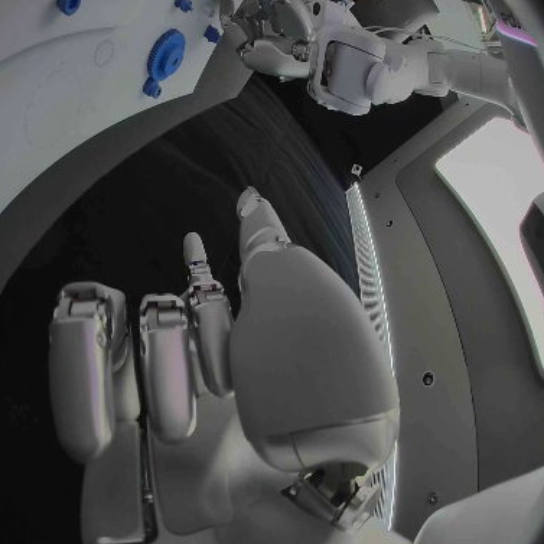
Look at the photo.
From the camera's point of view, which is nearer: the point at 106,169 or the point at 309,114? Use a full sentence.
Answer: Of the point at 106,169 and the point at 309,114, nearest the camera position is the point at 106,169.
Estimate, in the real 3D scene, the distance from the point at 387,292 to the point at 309,114. Answer in metres. No need to be exact. Use a full sentence.
Answer: From the point at 387,292 to the point at 309,114 it is 2.2 m.
Tell me how far into the scene the point at 409,345 sits, measured from the camera. Answer in metres. No need to be exact. Use a full sentence.
Answer: The point at 409,345 has a depth from the camera of 1.2 m.
Which is nearer in depth, the point at 387,292 or the point at 398,170? Use a full sentence.
Answer: In the comparison between the point at 387,292 and the point at 398,170, the closer to the camera is the point at 387,292.
checking depth order, the point at 142,129 or the point at 391,244 nearer the camera? Use a full sentence.
Answer: Depth-wise, of the point at 142,129 and the point at 391,244, the nearer is the point at 142,129.
What's the distance between the point at 398,170 and the point at 409,345, in metres? No need to be exact. Use a full sentence.
Answer: Taking depth into account, the point at 398,170 and the point at 409,345 are 2.0 m apart.
